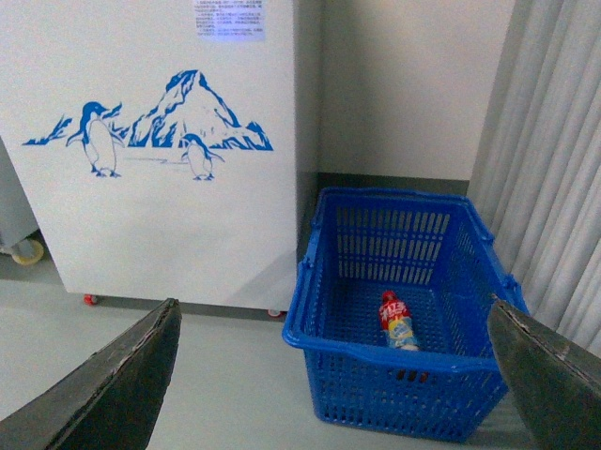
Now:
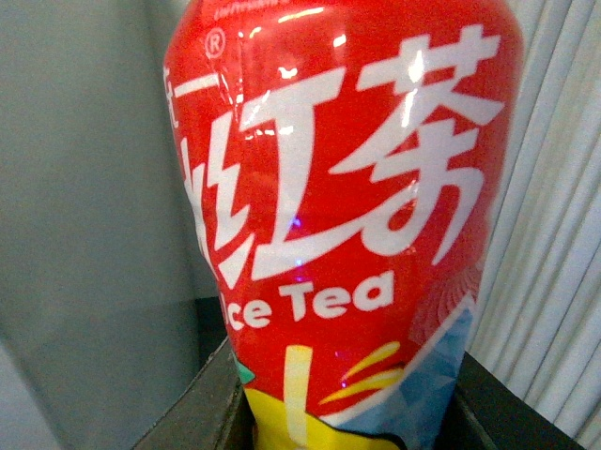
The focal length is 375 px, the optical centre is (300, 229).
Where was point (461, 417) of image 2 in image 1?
on the gripper
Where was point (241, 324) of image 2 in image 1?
moved
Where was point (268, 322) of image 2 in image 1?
moved
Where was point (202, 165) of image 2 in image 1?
moved
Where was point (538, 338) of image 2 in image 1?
out of view
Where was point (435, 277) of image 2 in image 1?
out of view
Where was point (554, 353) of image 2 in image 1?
out of view
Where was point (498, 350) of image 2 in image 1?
out of view
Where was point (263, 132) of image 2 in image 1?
out of view
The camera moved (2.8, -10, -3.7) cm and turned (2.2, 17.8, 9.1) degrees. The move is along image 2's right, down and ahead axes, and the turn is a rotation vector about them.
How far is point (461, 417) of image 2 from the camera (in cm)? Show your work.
Same point in image 1: it moves with the camera, so can't triangulate
Depth by eye ≈ 6.8 cm
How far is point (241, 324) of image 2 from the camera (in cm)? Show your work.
Same point in image 1: it moved, so can't triangulate
Depth by eye ≈ 6.7 cm
